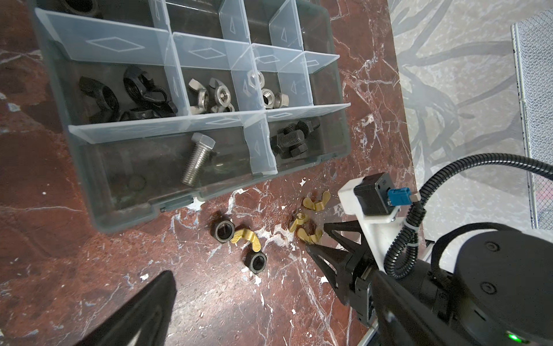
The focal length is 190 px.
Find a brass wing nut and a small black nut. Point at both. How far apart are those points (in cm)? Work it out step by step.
Brass wing nut: pixel (315, 206), depth ≈ 30.0 cm
Small black nut: pixel (300, 149), depth ≈ 26.8 cm
Gap across the image ≈ 8.3 cm
Depth gap = 30.0 - 26.8 = 3.2 cm
Straight-line distance = √(gap across the image² + depth gap²) = √(8.3² + 3.2²) = 8.9 cm
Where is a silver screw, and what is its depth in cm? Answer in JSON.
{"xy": [204, 142], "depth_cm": 19.5}
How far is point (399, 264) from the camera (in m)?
0.190
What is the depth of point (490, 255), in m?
0.128
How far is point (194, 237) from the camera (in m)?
0.210
